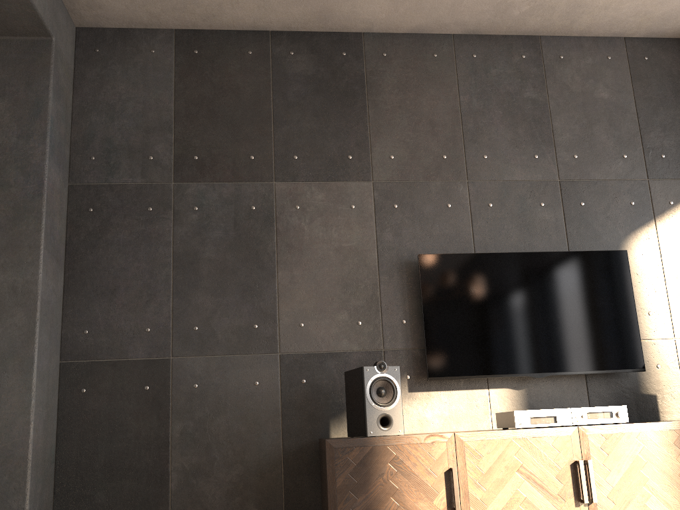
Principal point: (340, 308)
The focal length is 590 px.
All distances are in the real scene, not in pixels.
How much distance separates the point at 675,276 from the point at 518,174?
114cm

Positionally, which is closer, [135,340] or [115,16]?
[135,340]

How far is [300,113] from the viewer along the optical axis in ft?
11.7

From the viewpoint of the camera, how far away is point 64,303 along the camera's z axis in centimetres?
320

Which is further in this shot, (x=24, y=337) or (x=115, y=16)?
(x=115, y=16)

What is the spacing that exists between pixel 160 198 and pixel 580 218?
2514 mm

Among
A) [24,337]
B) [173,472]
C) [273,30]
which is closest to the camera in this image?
[24,337]

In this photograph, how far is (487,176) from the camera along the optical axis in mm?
3593

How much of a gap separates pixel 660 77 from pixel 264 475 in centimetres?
355

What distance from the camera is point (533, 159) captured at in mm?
3646

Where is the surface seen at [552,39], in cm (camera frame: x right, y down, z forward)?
(139, -176, 384)

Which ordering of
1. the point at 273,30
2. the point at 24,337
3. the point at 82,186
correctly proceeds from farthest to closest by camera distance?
1. the point at 273,30
2. the point at 82,186
3. the point at 24,337

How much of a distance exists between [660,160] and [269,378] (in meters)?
2.81

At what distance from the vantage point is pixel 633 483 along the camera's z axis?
2.75 m

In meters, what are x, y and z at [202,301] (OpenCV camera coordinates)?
(-0.76, -0.04, 3.27)

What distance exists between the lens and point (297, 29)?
367 centimetres

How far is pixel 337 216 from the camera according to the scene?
3448mm

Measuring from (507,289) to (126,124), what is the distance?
2419mm

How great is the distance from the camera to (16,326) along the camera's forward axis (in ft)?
9.39

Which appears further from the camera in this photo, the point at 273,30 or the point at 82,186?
the point at 273,30

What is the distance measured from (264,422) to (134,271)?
43.7 inches

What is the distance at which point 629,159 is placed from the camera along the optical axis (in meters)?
3.71

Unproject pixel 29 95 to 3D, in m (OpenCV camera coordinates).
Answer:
(-1.65, -1.13, 3.11)
